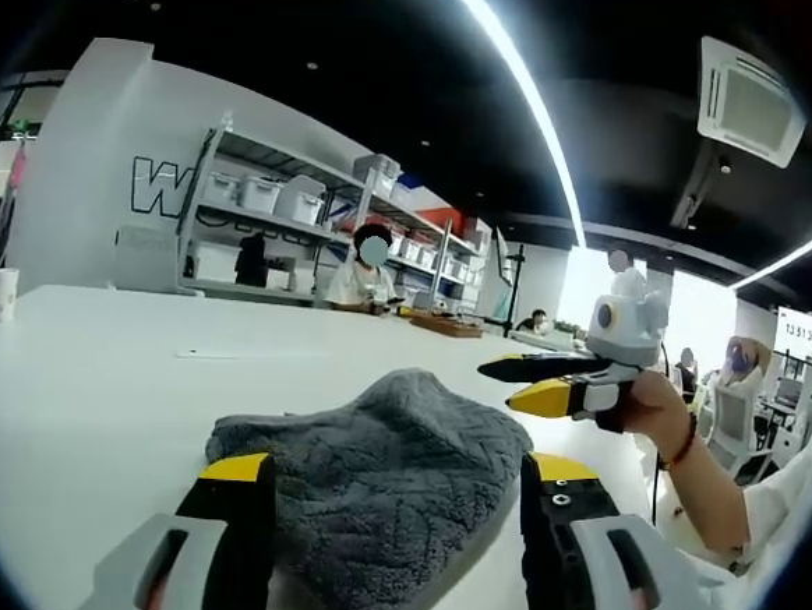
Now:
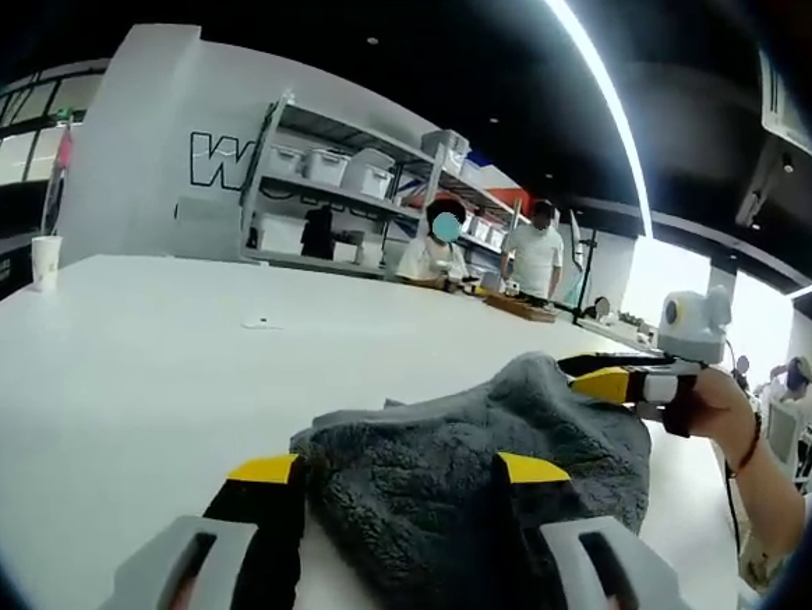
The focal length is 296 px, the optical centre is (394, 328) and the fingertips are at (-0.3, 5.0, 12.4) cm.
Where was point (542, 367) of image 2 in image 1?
[410, 381]
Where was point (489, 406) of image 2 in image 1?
[355, 414]
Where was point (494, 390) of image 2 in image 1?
[363, 401]
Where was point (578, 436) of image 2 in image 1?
[427, 436]
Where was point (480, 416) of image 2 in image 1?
[345, 421]
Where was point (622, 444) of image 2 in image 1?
[477, 442]
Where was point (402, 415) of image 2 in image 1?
[282, 420]
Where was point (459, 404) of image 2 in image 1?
[333, 413]
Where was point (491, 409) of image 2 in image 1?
[357, 416]
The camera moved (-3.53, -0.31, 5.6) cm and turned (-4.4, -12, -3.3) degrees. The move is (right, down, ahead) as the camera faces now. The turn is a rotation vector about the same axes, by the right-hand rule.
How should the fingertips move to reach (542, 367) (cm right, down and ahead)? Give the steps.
In image 1: (410, 381)
Lens distortion: too large to triangulate
Depth by eye ≈ 20.3 cm
Right of the camera ≈ 11.2 cm
Down from the camera ≈ 3.0 cm
From the fingertips = (right, down, depth) - fingertips = (11.2, 3.0, 20.3) - (-0.3, 5.0, 12.4) = (11.5, -2.0, 7.9) cm
Between the fingers? no
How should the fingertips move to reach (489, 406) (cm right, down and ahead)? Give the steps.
In image 1: (355, 414)
Lens distortion: too large to triangulate
Depth by eye ≈ 17.3 cm
Right of the camera ≈ 5.9 cm
Down from the camera ≈ 4.9 cm
From the fingertips = (right, down, depth) - fingertips = (5.9, 4.9, 17.3) - (-0.3, 5.0, 12.4) = (6.2, -0.1, 4.9) cm
Between the fingers? no
